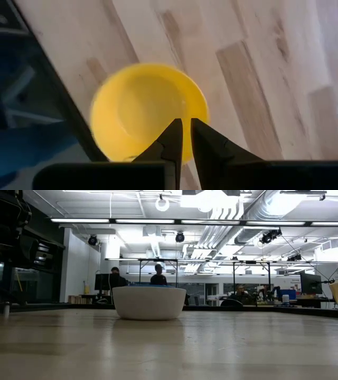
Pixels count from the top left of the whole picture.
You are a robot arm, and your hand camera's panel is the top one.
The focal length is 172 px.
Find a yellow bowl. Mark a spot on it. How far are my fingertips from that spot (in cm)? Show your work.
Where the fingertips would meet: at (186, 124), depth ≈ 10.9 cm
Yellow bowl: at (142, 108), depth ≈ 21.9 cm
Ahead = object depth - fingertip depth = 21.9 - 10.9 = 11.0 cm
Right of the fingertips ≈ -4.5 cm
Down from the fingertips ≈ -0.3 cm
Straight-line distance = √(ahead² + right² + down²) = √(11.0² + (-4.5)² + (-0.3)²) = 11.9 cm
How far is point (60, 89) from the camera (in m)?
0.209
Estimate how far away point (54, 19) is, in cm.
19.4
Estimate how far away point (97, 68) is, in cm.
20.9
